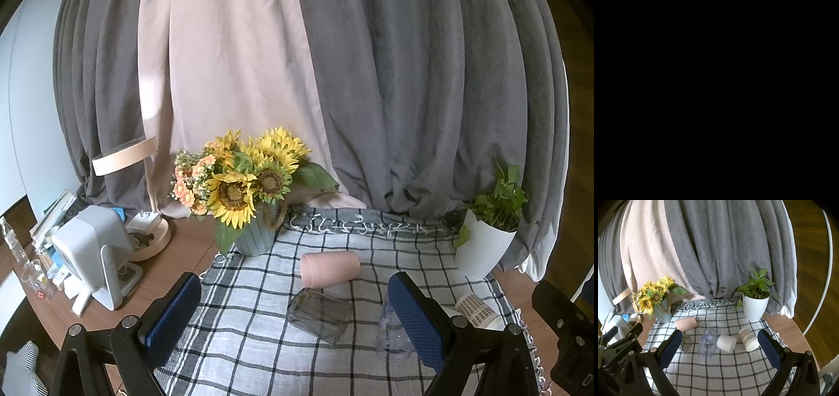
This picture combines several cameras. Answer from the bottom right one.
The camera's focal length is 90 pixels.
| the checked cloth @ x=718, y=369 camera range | 0.29m. |
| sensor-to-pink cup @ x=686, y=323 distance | 0.45m. |
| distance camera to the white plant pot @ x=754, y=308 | 0.42m. |
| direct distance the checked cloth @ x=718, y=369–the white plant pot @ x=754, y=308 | 0.31m. |
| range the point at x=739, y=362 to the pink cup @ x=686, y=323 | 0.31m. |
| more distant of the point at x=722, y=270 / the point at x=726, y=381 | The point at x=722, y=270. |
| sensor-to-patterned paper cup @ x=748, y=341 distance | 0.32m. |
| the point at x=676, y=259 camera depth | 0.51m. |
